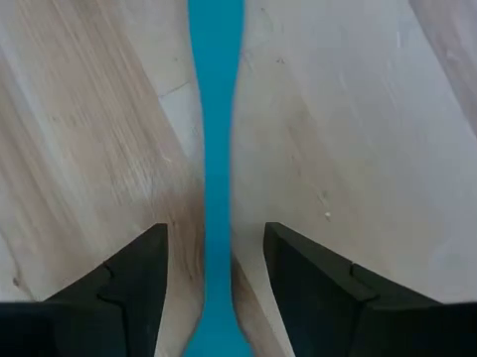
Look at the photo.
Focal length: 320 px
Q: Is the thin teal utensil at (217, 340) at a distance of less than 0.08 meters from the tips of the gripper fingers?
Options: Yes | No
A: Yes
